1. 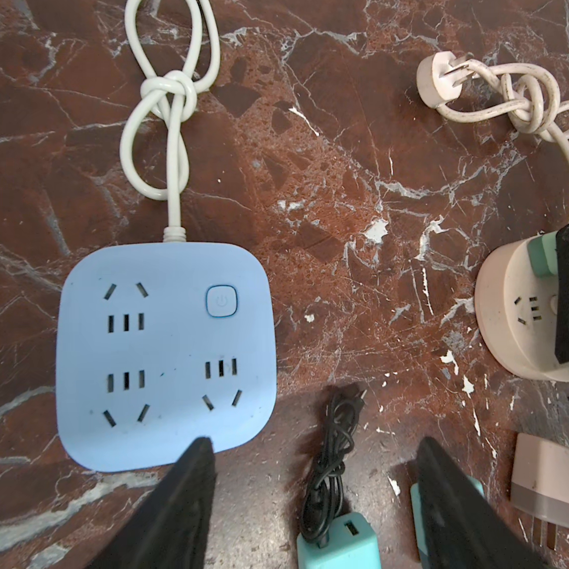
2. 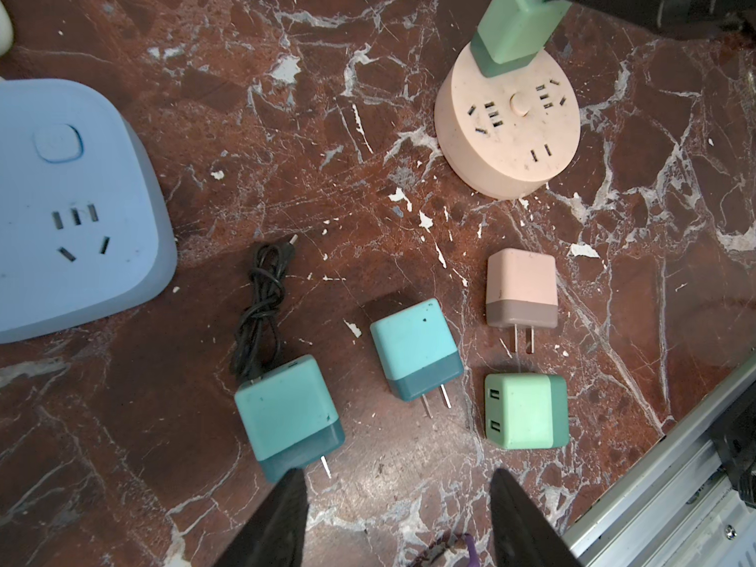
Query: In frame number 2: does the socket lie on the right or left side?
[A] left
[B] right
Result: [B] right
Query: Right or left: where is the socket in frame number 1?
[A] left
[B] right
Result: [A] left
